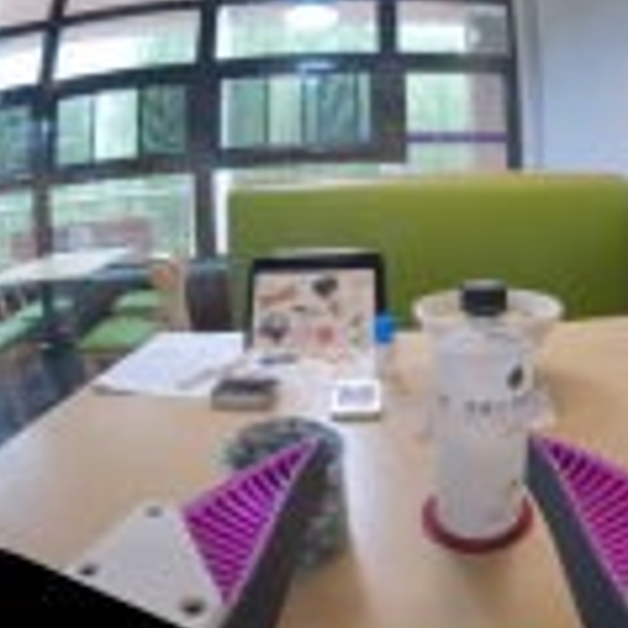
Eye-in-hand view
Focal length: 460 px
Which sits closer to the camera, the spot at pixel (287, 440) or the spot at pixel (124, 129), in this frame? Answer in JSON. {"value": "spot at pixel (287, 440)"}
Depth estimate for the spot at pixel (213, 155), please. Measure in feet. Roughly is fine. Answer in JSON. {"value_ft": 10}
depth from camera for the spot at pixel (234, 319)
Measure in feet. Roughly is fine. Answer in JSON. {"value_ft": 5}
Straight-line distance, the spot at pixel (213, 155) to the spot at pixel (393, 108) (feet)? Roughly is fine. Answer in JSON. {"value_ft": 4}
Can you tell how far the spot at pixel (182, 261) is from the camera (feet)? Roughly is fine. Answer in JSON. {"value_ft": 8}
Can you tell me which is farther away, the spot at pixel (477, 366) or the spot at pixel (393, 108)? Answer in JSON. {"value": "spot at pixel (393, 108)"}
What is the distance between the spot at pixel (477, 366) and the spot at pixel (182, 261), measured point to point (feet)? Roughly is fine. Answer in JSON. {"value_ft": 8}
